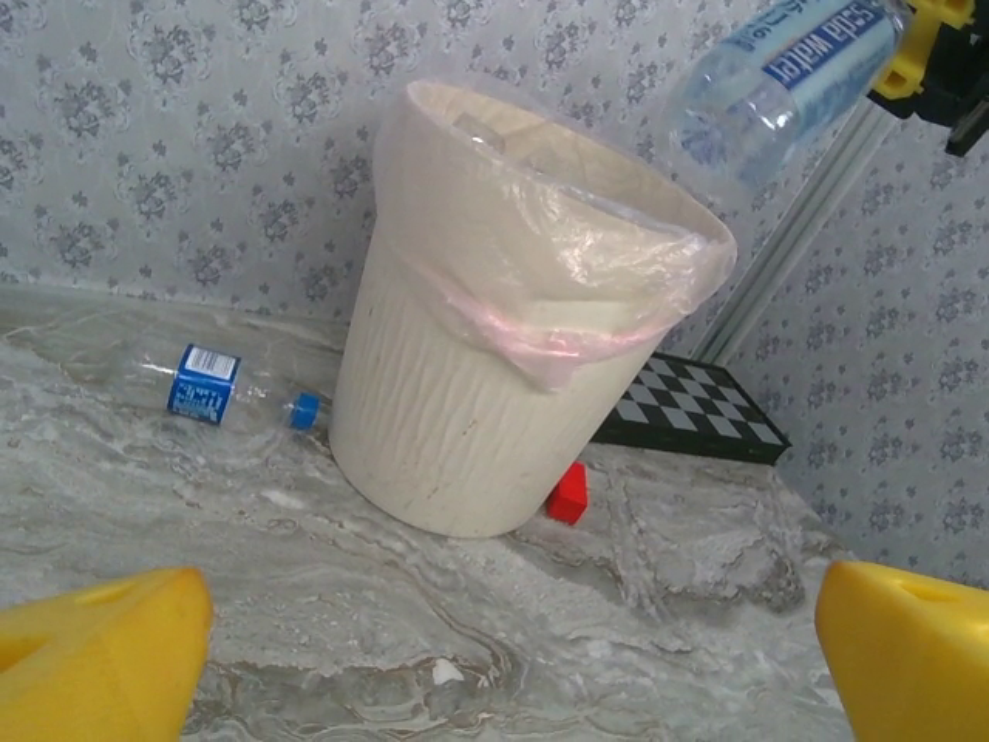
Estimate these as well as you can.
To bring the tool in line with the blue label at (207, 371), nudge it left.
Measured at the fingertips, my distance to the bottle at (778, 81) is 24.9cm.
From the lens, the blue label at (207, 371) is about 47.2cm away.
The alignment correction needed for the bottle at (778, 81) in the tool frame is 11.1cm right and 7.3cm up.
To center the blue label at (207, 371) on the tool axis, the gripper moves 23.6cm left and 13.2cm down.
